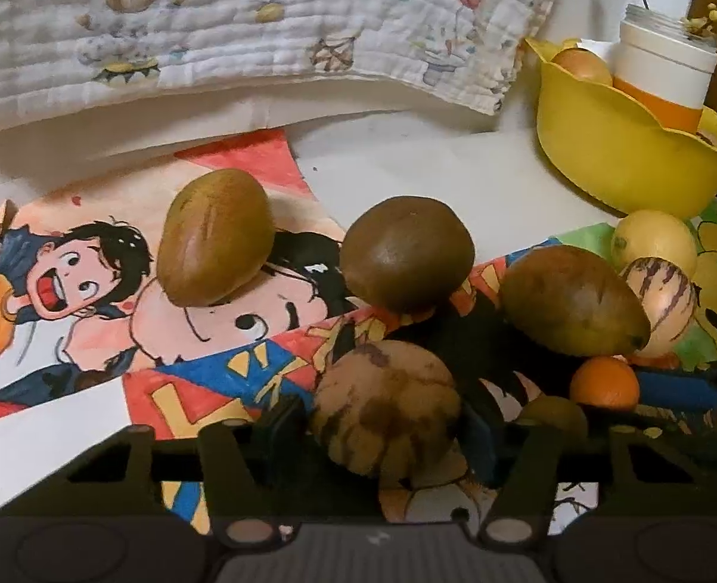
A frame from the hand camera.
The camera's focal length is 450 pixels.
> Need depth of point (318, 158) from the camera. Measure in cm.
~30.8 cm
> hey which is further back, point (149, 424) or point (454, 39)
point (454, 39)
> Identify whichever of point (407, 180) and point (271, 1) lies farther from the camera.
point (407, 180)
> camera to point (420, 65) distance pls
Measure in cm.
~26.9 cm
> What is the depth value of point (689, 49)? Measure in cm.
~20.5 cm
